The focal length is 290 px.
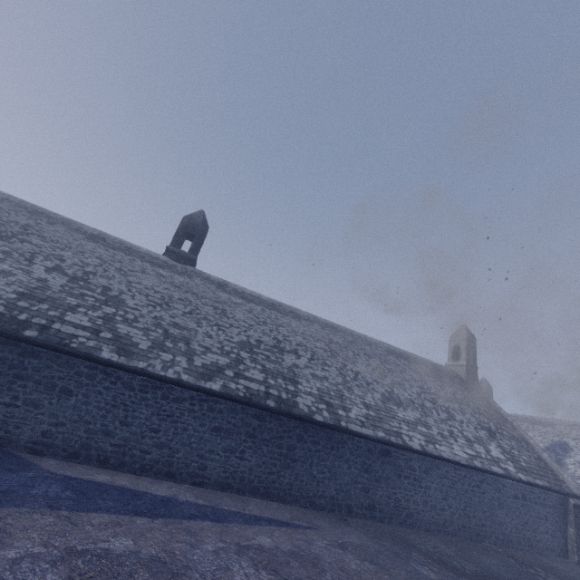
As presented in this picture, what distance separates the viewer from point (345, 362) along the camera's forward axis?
16.0 m

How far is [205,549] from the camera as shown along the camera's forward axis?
19.5ft

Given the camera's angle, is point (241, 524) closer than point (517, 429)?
Yes

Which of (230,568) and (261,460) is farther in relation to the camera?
(261,460)

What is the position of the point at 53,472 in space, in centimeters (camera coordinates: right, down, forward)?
(-602, 465, 739)

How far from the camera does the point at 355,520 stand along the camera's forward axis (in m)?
10.6

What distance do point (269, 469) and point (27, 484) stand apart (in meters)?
6.66

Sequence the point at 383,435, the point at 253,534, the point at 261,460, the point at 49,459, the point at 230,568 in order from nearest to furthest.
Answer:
the point at 230,568
the point at 253,534
the point at 49,459
the point at 261,460
the point at 383,435

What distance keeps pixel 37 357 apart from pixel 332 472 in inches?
418

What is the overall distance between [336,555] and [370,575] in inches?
35.4

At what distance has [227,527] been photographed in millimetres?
7141

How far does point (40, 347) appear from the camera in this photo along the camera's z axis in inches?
344

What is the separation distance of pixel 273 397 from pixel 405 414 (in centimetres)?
737

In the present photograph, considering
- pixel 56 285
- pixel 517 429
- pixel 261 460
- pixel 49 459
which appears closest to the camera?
pixel 49 459

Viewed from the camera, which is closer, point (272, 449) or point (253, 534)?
point (253, 534)

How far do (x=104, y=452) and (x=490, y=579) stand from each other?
12220 millimetres

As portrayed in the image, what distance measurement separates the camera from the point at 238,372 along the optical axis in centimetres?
1140

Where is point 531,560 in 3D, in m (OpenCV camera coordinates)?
(10.03, 11.23, 12.04)

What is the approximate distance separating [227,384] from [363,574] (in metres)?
6.39

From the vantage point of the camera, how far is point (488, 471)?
13.5 m

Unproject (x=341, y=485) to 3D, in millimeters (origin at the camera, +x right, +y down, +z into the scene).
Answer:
(1941, 7403, 10992)

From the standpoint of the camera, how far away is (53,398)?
8.56 meters

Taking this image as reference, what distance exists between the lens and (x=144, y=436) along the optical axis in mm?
9133
